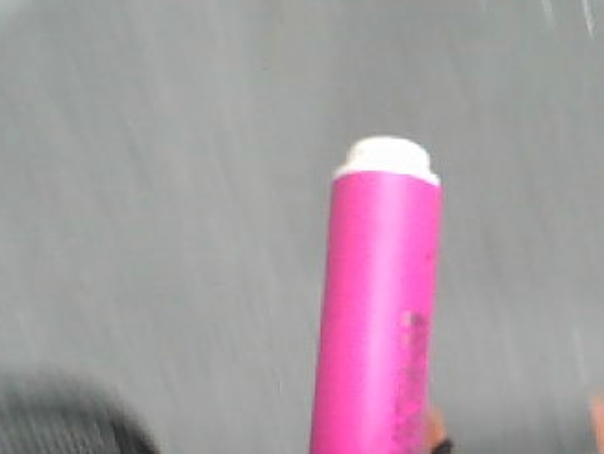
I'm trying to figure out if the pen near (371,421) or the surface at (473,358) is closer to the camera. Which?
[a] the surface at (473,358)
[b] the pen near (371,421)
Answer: b
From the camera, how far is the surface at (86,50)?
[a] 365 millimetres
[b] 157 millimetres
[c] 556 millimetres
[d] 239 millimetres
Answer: c
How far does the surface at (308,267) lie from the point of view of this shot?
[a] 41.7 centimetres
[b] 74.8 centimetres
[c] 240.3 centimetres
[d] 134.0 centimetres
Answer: a
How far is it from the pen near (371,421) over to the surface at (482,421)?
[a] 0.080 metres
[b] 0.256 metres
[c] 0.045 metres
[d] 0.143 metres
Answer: b
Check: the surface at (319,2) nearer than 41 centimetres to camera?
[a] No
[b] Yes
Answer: a
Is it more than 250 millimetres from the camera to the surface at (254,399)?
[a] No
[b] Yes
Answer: b
